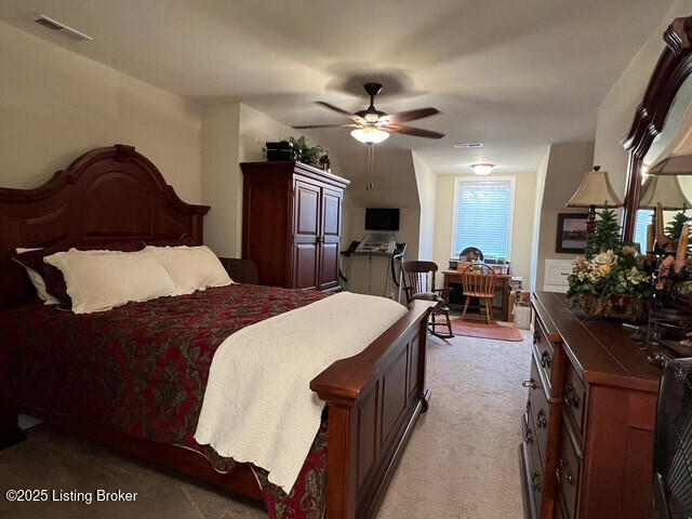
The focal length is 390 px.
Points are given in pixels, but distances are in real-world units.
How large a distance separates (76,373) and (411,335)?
5.79 feet

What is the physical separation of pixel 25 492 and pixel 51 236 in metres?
1.45

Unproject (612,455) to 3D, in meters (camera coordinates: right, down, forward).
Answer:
(0.72, 0.53, 1.05)

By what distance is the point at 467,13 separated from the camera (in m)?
1.99

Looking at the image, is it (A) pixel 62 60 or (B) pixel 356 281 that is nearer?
(A) pixel 62 60

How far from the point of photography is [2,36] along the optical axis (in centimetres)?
229

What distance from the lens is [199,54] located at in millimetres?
2621

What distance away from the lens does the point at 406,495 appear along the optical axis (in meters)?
1.91

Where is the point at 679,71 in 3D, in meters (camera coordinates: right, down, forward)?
(1.36, -0.77, 1.60)

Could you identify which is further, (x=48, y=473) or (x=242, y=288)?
(x=242, y=288)

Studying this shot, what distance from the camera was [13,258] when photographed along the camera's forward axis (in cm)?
228

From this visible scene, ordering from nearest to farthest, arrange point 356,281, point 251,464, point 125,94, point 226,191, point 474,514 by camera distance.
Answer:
point 251,464 < point 474,514 < point 125,94 < point 226,191 < point 356,281

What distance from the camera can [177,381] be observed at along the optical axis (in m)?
1.66

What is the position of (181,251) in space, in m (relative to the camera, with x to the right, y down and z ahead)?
(-1.28, -0.06, 3.03)

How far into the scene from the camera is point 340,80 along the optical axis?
2.95 m

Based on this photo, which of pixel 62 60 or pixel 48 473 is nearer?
pixel 48 473

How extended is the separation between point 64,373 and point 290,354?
1.25m

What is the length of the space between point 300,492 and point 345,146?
4.46 meters

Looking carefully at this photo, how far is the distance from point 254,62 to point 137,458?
257 cm

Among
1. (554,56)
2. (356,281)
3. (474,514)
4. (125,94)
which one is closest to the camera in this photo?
(474,514)

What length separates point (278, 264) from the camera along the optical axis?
12.0 ft

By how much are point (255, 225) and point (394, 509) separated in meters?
2.66

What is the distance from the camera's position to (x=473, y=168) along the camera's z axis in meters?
6.04
